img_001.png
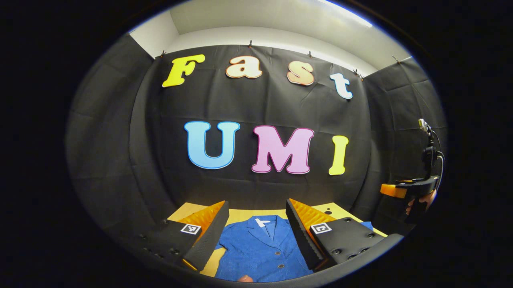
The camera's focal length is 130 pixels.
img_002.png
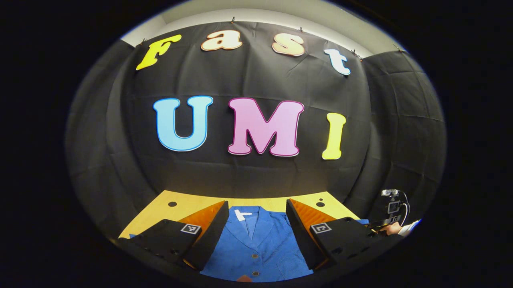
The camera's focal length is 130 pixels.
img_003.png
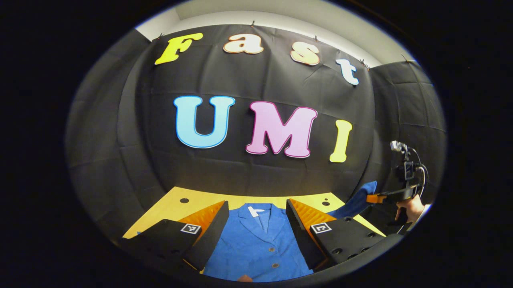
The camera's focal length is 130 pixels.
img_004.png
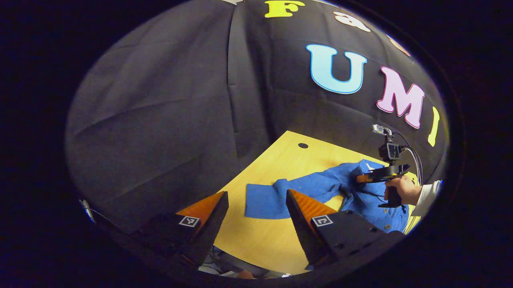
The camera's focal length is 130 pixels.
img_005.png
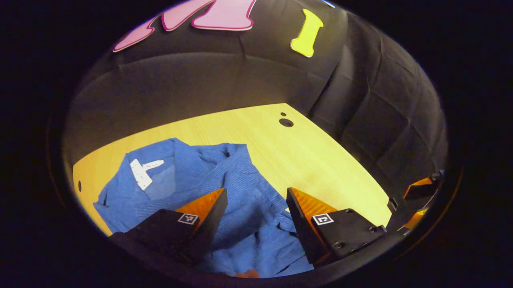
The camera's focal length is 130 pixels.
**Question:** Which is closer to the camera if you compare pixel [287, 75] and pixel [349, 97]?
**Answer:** pixel [287, 75]

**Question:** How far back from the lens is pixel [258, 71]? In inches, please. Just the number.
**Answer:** 12.4

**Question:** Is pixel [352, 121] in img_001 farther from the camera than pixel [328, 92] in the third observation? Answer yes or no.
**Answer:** yes

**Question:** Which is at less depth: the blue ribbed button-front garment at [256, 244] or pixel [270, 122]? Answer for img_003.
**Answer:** blue ribbed button-front garment at [256, 244]

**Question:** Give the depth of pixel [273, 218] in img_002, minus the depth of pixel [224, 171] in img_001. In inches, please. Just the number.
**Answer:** -8.3

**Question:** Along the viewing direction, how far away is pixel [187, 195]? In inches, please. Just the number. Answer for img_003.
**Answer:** 26.1

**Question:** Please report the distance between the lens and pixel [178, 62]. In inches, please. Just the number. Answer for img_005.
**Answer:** 7.2

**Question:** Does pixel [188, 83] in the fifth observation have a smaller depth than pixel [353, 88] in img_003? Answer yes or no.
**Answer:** yes

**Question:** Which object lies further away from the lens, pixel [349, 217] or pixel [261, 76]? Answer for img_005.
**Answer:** pixel [261, 76]

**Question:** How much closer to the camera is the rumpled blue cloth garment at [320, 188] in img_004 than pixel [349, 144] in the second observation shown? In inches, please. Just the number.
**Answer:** 11.9

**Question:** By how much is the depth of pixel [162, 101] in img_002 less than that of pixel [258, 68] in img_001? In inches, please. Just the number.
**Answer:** 8.1

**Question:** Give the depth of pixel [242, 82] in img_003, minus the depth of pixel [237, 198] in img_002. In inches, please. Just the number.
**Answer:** -4.4

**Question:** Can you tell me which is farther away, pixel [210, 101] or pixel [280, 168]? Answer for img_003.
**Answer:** pixel [280, 168]

